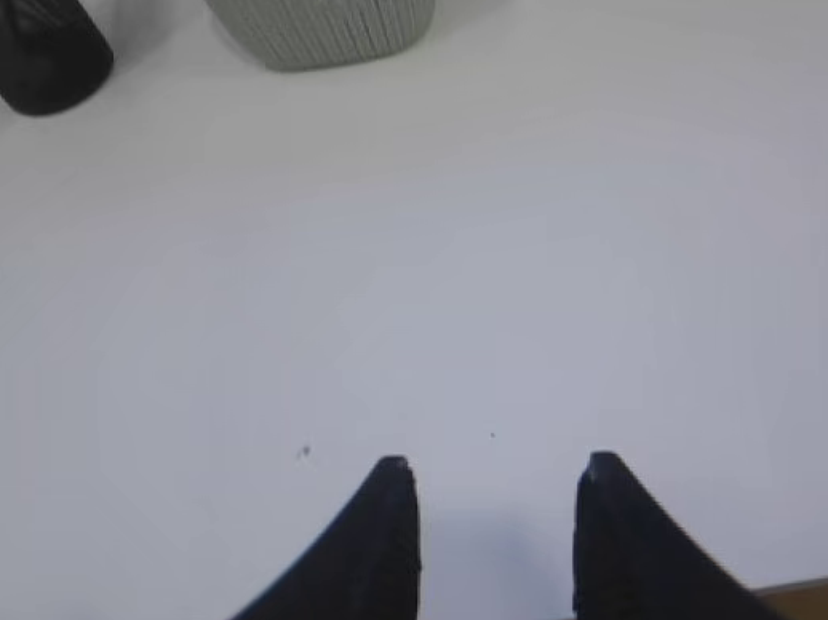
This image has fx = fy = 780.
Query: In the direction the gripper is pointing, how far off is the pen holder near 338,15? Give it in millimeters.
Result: 409 mm
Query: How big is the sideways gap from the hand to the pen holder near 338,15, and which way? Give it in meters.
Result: Left 0.084 m
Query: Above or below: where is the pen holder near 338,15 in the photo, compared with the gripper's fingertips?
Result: Above
